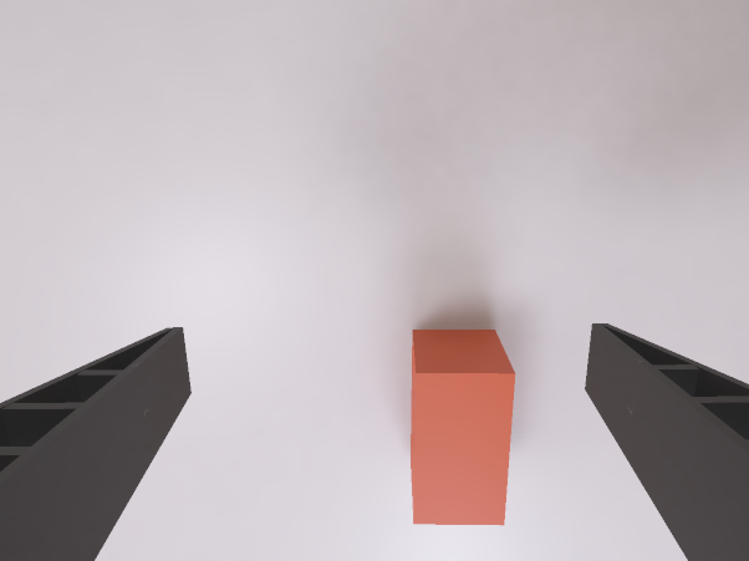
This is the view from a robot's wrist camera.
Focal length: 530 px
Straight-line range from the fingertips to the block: 7 cm.
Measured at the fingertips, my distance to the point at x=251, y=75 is 11 cm.
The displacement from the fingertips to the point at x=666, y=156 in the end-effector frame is 10 cm right, 4 cm up and 8 cm forward.
